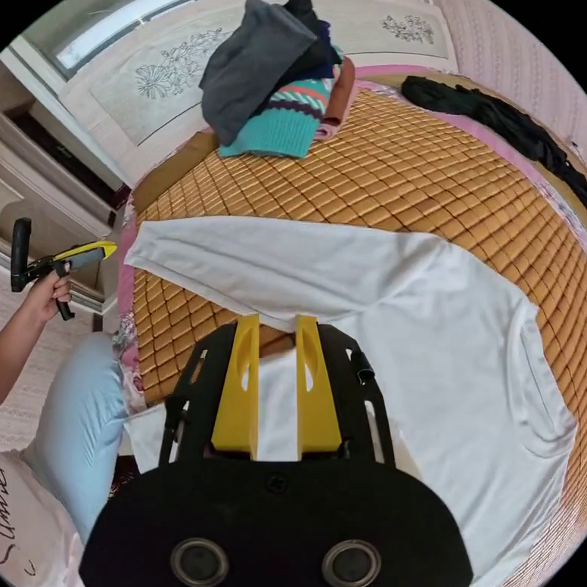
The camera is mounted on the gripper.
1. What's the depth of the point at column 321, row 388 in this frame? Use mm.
73 millimeters
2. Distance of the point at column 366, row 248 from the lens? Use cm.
27.3 centimeters
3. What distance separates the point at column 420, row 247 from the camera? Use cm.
24.6 centimeters
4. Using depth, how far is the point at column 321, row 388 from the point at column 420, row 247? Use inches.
9.8 inches
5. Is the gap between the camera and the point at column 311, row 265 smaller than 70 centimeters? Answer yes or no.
Yes
